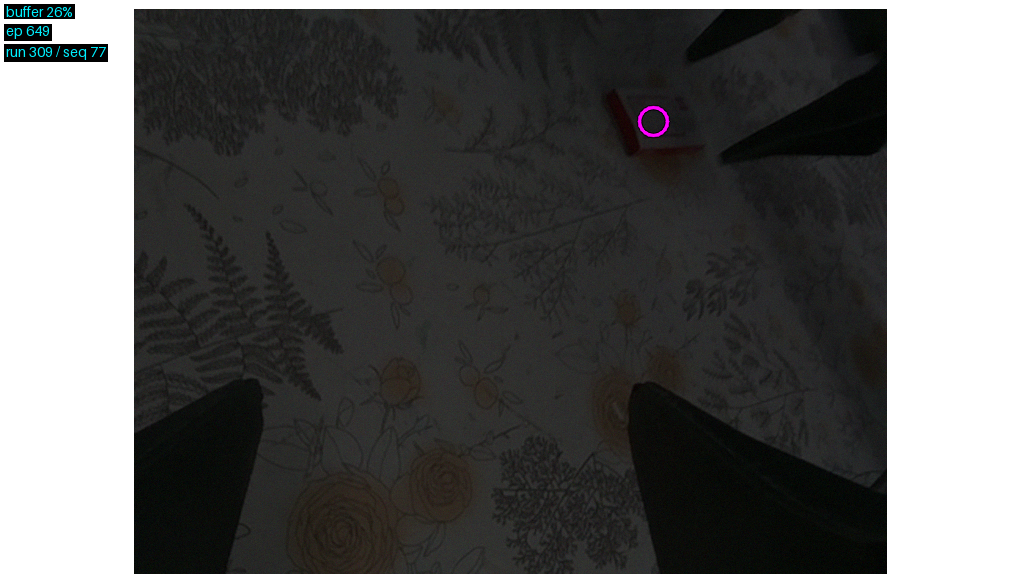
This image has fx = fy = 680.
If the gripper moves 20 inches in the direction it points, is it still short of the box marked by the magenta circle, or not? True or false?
false
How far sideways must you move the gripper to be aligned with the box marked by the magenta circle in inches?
4.5 inches right
